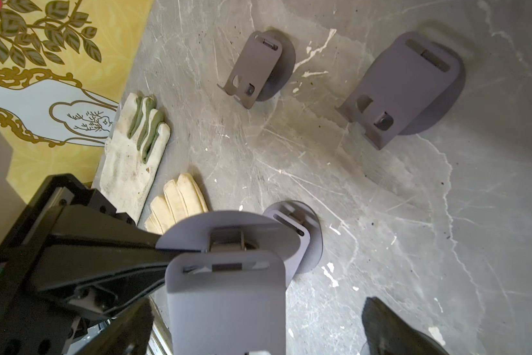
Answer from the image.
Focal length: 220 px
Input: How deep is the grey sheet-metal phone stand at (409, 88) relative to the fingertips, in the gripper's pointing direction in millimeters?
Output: 145mm
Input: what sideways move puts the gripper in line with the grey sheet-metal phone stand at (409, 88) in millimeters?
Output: right by 135mm
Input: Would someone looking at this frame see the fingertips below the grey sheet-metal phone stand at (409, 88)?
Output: yes
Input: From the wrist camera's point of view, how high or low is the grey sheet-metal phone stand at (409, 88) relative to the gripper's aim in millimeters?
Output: up by 74mm
